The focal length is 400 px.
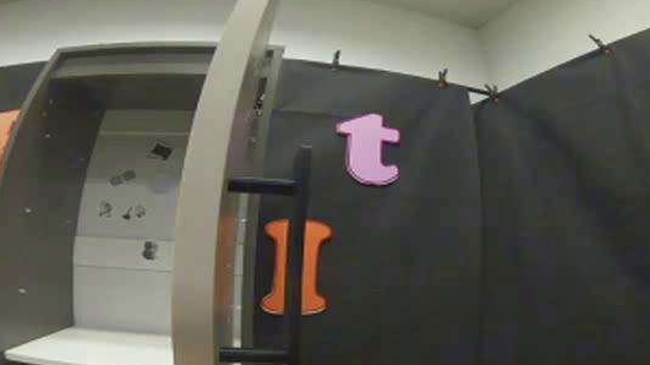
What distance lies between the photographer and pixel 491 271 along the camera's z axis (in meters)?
1.068

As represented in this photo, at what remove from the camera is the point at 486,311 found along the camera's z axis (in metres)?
1.037

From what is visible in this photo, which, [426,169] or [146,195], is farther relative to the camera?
[426,169]

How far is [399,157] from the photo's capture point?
1.137 metres

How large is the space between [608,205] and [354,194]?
2.225 ft

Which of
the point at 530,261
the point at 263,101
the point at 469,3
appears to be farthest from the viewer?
the point at 469,3

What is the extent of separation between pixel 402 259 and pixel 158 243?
0.630 metres

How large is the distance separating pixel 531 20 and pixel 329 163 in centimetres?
150.2

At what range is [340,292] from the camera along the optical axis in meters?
0.960

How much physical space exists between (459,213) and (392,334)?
45.2 cm

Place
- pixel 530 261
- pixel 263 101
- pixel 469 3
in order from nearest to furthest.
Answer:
pixel 263 101 → pixel 530 261 → pixel 469 3

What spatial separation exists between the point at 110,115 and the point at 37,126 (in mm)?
299

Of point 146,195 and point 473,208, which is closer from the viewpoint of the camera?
point 146,195

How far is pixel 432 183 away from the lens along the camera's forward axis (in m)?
1.129

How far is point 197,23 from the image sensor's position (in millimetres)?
1608

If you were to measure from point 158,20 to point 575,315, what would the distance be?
6.610 ft

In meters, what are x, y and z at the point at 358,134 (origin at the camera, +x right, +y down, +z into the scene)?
(0.095, -0.162, 1.135)

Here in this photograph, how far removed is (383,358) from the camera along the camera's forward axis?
3.019 ft

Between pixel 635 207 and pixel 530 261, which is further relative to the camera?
pixel 530 261

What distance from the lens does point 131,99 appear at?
0.757m

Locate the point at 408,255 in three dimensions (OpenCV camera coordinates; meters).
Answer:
(0.229, 0.223, 1.032)

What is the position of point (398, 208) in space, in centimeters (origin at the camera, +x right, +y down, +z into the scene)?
(20.5, 8.1, 107.5)

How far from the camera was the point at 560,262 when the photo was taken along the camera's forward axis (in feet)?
2.852
